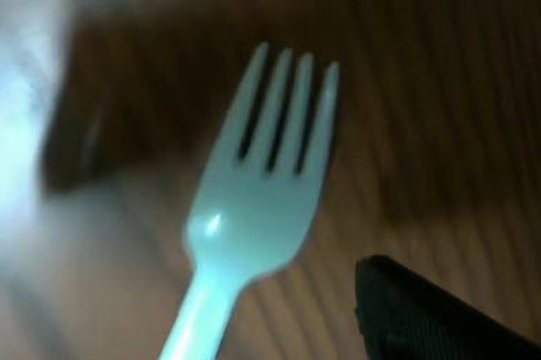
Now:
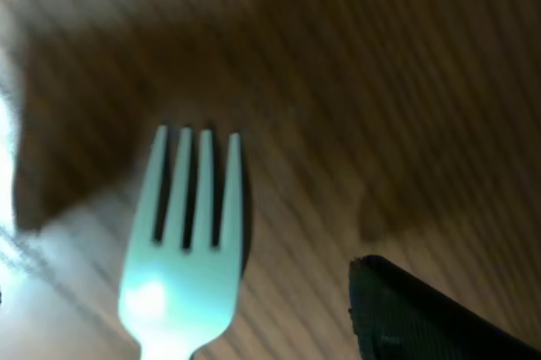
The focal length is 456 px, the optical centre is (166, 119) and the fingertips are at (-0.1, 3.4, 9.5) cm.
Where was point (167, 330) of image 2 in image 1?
[228, 252]
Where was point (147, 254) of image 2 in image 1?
[226, 175]
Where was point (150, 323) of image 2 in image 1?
[213, 244]
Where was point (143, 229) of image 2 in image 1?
[227, 148]
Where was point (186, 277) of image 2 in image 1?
[260, 202]
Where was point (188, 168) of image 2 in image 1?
[282, 89]
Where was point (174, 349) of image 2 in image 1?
[229, 274]
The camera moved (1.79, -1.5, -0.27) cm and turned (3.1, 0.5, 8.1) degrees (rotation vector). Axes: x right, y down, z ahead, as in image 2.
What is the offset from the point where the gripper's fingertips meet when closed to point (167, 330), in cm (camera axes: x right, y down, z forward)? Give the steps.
Match in image 1: (228, 252)
Lens distortion: small
With the camera's turn undone = (228, 252) rotated by (-3.1, -0.5, -8.1) degrees = (245, 269)
Shift in x = 245 - 167 = 78 px
Pixels from centre = 245 - 166 = 79 px
Depth = (focal length * move right - pixels from centre * move ahead) / shift = (456 * 1.79 - 79 * (-0.27)) / 78 = (816.24 - (-21.33)) / 78 = 837.57 / 78 = 10.7 cm
Right of the camera = (x - centre x) * depth / focal length = (167 - 166) * 10.7 / 456 = 0.0 cm
Down from the camera = (y - centre y) * depth / focal length = (330 - 119) * 10.7 / 456 = 5.0 cm
Offset = (right, down, depth) - fingertips = (0.0, 5.0, 10.7) - (-0.1, 3.4, 9.5) = (0.1, 1.6, 1.2) cm
Would closing now pinch that exact spot? no
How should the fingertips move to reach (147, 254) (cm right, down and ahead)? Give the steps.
Match in image 1: (226, 175)
Lens distortion: small
With the camera's turn undone = (226, 175) rotated by (-3.1, -0.5, -8.1) degrees = (231, 191)
Shift in x = 231 - 147 = 84 px
Pixels from centre = 231 - 166 = 65 px
Depth = (focal length * move right - pixels from centre * move ahead) / shift = (456 * 1.79 - 65 * (-0.27)) / 84 = (816.24 - (-17.55)) / 84 = 833.79 / 84 = 9.9 cm
Right of the camera = (x - centre x) * depth / focal length = (147 - 166) * 9.9 / 456 = -0.4 cm
Down from the camera = (y - centre y) * depth / focal length = (254 - 119) * 9.9 / 456 = 2.9 cm
Offset = (right, down, depth) - fingertips = (-0.4, 2.9, 9.9) - (-0.1, 3.4, 9.5) = (-0.3, -0.5, 0.4) cm
Would closing now pinch that exact spot? maybe
